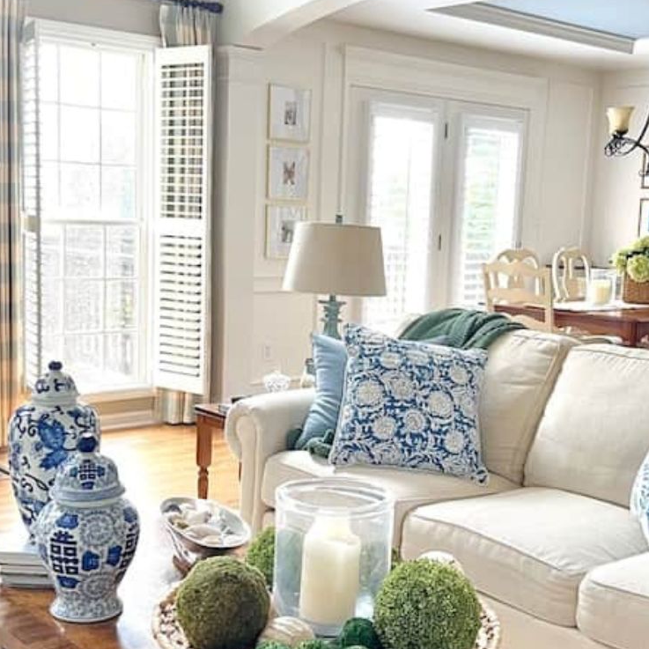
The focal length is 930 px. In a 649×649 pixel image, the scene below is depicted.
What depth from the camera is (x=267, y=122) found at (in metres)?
5.65

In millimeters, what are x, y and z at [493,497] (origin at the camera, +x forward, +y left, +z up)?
(2763, -498, -507)

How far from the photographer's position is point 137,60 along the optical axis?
5112 mm

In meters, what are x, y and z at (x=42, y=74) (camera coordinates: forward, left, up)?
(4.79, 1.44, 1.28)

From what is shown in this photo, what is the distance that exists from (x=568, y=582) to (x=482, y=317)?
126cm

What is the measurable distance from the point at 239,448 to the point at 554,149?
514 cm

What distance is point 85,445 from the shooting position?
1.76 meters

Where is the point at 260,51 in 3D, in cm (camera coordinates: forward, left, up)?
(522, 36, 154)

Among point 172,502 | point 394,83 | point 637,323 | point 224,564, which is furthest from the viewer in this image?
point 394,83

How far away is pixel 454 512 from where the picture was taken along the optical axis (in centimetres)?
258

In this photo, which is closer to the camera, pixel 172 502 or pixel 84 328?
pixel 172 502

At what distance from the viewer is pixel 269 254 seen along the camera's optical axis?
18.9ft

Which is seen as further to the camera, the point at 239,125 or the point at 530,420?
the point at 239,125

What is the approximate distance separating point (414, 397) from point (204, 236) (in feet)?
8.20

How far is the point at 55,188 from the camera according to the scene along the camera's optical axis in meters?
4.96

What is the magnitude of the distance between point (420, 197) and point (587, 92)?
6.58 ft

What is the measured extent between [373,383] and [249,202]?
2.64 meters

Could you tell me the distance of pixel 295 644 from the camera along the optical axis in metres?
1.51

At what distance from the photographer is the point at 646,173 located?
591cm

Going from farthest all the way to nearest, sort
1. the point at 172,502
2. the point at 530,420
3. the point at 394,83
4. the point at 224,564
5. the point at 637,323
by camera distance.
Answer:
the point at 394,83, the point at 637,323, the point at 530,420, the point at 172,502, the point at 224,564

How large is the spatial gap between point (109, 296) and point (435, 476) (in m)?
2.91

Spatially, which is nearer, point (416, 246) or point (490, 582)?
point (490, 582)

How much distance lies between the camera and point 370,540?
1601mm
